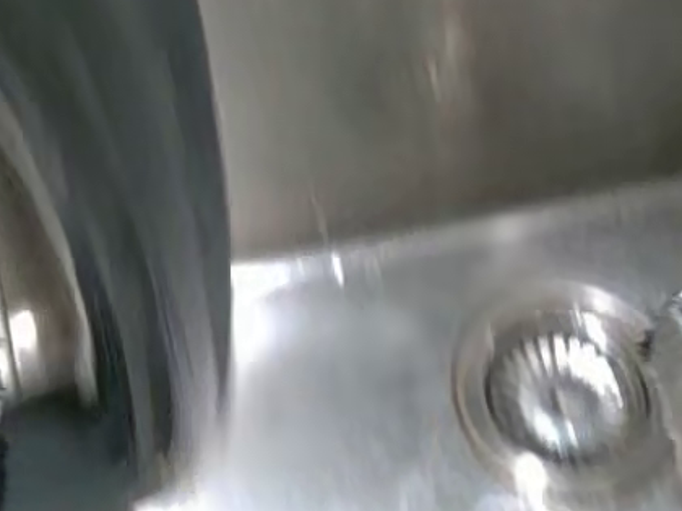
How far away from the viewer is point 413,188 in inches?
21.42

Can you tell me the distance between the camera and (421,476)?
1.680ft

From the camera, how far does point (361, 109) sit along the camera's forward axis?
482mm

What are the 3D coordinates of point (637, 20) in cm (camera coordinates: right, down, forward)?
(12.9, -10.3, 49.9)

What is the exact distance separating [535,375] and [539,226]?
0.091m

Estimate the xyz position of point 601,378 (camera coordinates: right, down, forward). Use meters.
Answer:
(0.132, 0.065, 0.554)

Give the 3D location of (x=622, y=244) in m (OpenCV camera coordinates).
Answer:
(0.152, -0.004, 0.600)

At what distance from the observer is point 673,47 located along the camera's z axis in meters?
0.522

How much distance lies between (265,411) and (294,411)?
0.015m

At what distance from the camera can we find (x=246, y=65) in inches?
17.05

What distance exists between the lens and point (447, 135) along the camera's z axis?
0.520 meters

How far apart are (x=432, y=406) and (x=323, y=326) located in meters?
0.069

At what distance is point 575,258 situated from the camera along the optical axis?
1.937 ft

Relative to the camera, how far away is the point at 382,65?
0.464 meters

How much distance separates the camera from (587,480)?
522mm
